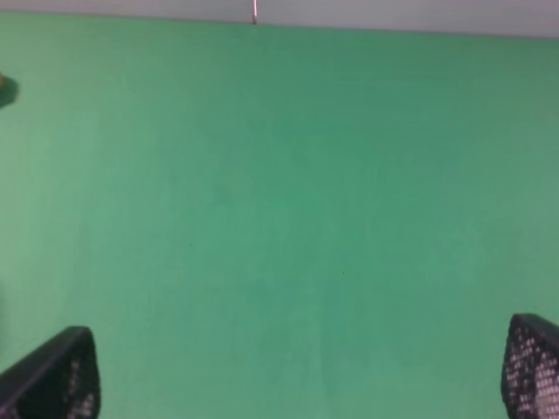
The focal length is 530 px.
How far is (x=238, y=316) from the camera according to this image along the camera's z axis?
40.9cm

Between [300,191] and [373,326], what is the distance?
147 mm

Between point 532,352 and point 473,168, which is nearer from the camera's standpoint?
point 532,352

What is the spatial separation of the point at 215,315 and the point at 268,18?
1.308ft

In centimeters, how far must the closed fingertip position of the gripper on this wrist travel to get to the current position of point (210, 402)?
27.1

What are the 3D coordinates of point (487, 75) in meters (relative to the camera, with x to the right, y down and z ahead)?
(0.239, -0.156, 0.621)

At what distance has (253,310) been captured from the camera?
41.3 cm

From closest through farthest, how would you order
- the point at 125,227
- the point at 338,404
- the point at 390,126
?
the point at 338,404 → the point at 125,227 → the point at 390,126

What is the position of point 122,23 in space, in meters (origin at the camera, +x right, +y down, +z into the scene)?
(-0.193, -0.229, 0.656)

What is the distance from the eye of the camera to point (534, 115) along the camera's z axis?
579 millimetres

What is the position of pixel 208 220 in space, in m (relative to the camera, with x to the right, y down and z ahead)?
(-0.064, 0.009, 0.468)

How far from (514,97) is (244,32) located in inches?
12.71

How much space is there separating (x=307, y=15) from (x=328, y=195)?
27.0cm

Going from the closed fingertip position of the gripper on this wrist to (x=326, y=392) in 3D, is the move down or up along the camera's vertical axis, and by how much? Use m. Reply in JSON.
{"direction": "down", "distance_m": 0.098}

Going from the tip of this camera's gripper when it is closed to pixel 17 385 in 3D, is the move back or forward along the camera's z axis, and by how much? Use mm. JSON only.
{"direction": "back", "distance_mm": 30}

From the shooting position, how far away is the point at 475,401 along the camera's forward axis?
375 millimetres

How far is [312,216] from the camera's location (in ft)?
1.565

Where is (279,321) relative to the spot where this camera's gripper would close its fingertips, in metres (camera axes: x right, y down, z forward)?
(-0.004, 0.055, 0.288)

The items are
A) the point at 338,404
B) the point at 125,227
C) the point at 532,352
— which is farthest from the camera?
the point at 125,227

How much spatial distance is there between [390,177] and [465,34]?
275mm

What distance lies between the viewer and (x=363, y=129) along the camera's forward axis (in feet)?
1.817

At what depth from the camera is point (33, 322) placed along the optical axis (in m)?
0.398

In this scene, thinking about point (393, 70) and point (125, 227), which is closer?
point (125, 227)

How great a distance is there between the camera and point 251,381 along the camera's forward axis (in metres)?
0.377

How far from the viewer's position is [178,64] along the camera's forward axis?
0.609 m

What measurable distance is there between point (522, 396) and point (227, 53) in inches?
22.35

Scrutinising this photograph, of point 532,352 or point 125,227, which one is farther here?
point 125,227
